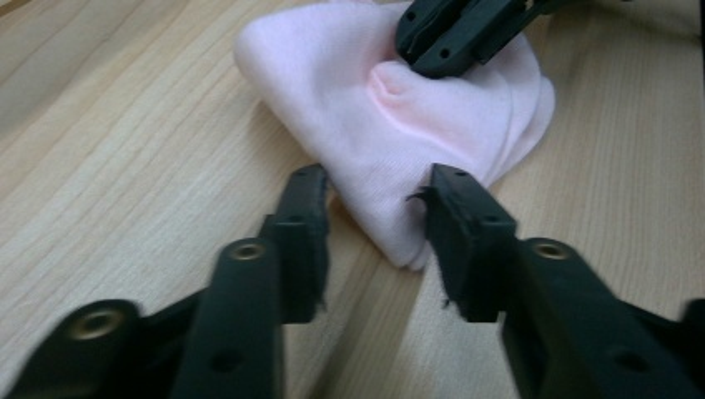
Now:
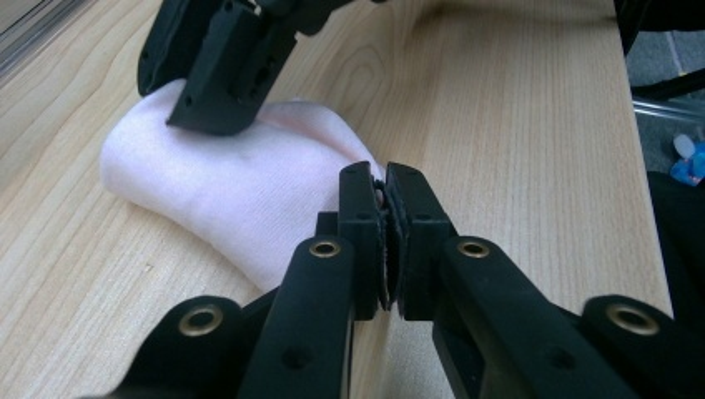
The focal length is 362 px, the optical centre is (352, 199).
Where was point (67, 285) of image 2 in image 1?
[210, 121]
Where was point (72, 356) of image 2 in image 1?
[215, 179]
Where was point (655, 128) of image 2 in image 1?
hidden
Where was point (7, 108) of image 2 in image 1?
out of view
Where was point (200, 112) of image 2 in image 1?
moved
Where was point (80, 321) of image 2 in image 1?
[222, 154]
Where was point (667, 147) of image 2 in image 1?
hidden
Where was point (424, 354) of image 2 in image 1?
hidden
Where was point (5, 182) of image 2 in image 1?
[151, 20]
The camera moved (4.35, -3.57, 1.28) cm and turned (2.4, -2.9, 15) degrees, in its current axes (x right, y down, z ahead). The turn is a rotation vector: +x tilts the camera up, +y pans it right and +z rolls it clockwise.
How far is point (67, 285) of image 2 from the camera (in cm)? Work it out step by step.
Same point in image 1: (210, 121)
Lens distortion: small
With the camera's turn undone = (210, 121) rotated by (-2.4, 2.9, -15) degrees = (218, 174)
Shift in x = 218 − 67 = 151 px
Pixels from centre = 218 − 352 = -134 px
Depth = (focal length × move right − pixels from centre × move ahead) / shift = (362 × 4.35 − (-134) × 1.28) / 151 = (1574.7 − (-171.52)) / 151 = 1746.22 / 151 = 11.6 cm
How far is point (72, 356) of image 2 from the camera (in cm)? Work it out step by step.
Same point in image 1: (215, 179)
Lens distortion: small
With the camera's turn undone = (215, 179) rotated by (-2.4, 2.9, -15) degrees = (237, 227)
Shift in x = 237 − 72 = 165 px
Pixels from centre = 237 − 352 = -115 px
Depth = (focal length × move right − pixels from centre × move ahead) / shift = (362 × 4.35 − (-115) × 1.28) / 165 = (1574.7 − (-147.2)) / 165 = 1721.9 / 165 = 10.4 cm
